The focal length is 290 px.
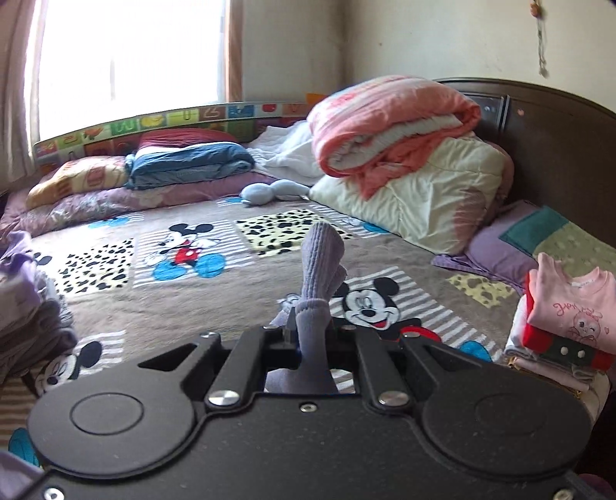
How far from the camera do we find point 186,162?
1.101m

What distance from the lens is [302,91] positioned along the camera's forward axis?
1.627 meters

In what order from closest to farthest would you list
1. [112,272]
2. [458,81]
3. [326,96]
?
[112,272]
[458,81]
[326,96]

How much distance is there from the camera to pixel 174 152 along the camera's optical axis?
3.648 ft

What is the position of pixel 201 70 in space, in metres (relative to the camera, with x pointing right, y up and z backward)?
(-0.650, 1.059, -1.389)

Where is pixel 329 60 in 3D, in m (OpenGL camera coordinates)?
(0.126, 1.244, -1.605)

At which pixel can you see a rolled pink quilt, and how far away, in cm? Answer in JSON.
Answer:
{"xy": [389, 127], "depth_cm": 81.5}

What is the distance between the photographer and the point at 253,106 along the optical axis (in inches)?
59.37

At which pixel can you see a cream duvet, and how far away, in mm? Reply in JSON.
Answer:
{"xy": [424, 200], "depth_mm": 736}

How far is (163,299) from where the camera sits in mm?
526

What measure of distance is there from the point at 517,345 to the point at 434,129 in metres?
0.702

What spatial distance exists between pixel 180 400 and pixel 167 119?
163.9 centimetres

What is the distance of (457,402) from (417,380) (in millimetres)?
20

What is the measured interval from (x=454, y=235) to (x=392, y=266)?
204mm

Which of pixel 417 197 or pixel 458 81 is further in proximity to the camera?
pixel 458 81

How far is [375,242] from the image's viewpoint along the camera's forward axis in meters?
0.753

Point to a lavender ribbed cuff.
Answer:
(320, 265)

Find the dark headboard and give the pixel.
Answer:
(558, 146)

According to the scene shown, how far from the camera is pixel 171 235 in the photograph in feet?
2.648

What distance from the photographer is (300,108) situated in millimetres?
1634

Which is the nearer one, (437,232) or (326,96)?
(437,232)
